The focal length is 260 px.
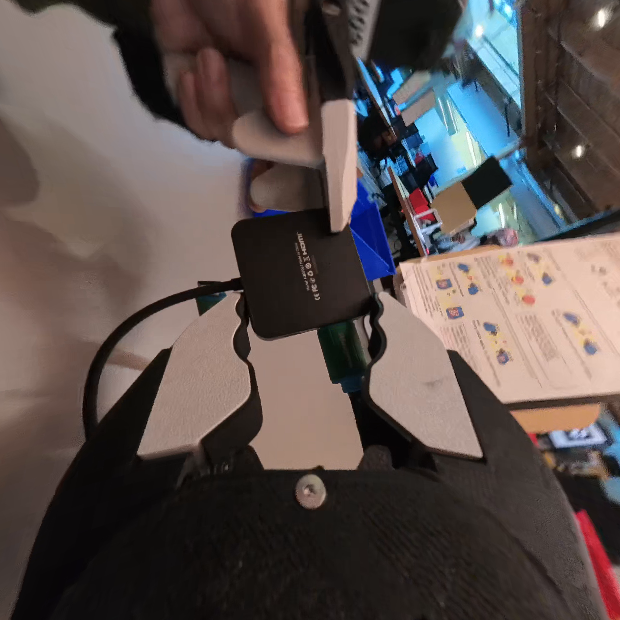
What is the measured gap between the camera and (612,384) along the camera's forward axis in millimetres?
382

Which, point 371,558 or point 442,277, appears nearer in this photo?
point 371,558

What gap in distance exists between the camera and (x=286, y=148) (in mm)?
124

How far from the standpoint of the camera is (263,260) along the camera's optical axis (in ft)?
0.415

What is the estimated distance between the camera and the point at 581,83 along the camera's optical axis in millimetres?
4364

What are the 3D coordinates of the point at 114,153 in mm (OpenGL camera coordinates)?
(-189, 151, -251)

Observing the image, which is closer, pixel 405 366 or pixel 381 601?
pixel 381 601

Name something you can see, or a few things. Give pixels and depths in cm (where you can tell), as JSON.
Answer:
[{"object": "blue bin", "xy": [372, 248]}, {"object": "pale table", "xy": [84, 201], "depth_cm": 21.4}, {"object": "printed instruction sheet", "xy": [513, 312], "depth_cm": 45.5}]

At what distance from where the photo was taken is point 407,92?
2396 mm

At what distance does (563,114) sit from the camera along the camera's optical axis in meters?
4.805

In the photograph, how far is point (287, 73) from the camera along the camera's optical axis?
0.117m

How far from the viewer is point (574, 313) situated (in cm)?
43.7

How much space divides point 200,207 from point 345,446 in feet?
1.187

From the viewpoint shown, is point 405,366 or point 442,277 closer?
point 405,366

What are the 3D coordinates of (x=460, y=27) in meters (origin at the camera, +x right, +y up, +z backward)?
(2.791, 5.237, -4.819)

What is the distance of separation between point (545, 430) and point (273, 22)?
53.2 centimetres

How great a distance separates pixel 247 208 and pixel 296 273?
0.304m

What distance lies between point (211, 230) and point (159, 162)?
0.285 feet
